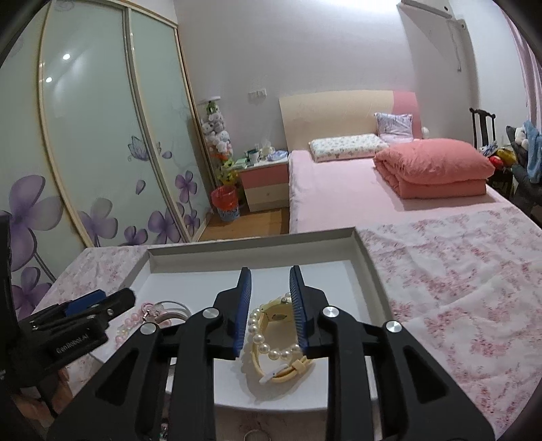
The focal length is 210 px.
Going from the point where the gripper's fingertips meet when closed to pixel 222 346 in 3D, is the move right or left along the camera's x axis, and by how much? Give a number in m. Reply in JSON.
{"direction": "left", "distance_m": 0.018}

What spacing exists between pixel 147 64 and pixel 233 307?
1899 mm

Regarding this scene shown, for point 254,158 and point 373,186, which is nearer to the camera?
point 373,186

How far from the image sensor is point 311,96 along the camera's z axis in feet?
5.612

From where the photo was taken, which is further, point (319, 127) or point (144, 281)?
point (319, 127)

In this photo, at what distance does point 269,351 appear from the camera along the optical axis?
14.5cm

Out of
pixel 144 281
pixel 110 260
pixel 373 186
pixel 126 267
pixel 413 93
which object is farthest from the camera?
pixel 413 93

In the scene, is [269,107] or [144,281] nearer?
[144,281]

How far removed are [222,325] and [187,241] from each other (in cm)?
172.7

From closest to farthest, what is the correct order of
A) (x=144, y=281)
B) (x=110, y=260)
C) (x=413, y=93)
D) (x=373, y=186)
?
1. (x=144, y=281)
2. (x=110, y=260)
3. (x=373, y=186)
4. (x=413, y=93)

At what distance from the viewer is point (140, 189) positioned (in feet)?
3.884

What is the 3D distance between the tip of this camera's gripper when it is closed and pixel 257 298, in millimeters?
117

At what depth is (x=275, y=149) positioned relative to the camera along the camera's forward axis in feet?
6.739

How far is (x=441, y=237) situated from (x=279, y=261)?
25.2 cm

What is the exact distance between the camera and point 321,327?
7.4 centimetres

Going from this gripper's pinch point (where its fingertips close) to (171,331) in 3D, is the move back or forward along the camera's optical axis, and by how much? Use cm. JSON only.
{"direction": "back", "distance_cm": 5.8}

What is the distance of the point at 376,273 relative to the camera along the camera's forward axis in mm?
184

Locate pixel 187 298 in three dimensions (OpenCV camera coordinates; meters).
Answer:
(-0.109, 0.102, 0.247)

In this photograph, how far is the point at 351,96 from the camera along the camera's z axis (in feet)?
5.399

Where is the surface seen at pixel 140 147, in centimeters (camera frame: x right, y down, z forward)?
(-89.9, -50.3, 118.0)

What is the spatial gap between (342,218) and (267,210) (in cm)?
118.6

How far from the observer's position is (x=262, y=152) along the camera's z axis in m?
1.946

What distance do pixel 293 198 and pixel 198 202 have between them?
110.5 centimetres

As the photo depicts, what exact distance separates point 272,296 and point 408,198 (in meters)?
1.018

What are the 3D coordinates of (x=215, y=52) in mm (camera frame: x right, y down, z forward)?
(-559, -1715, 1575)

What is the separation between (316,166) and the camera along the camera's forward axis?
5.043 ft

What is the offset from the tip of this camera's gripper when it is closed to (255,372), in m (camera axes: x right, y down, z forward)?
(-0.015, 0.100, 0.022)
